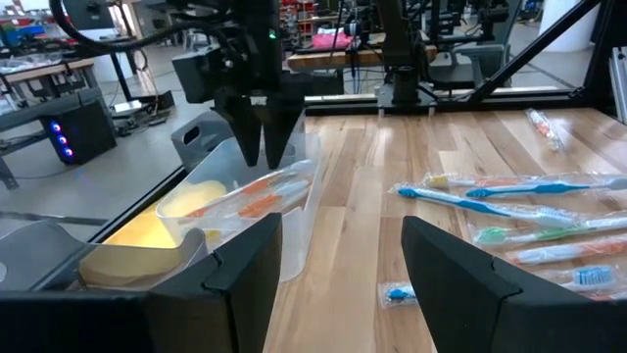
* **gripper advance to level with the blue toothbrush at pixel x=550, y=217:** 19.7 centimeters
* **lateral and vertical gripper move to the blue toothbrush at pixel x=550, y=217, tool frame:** 23.2 centimeters to the right, 9.2 centimeters down
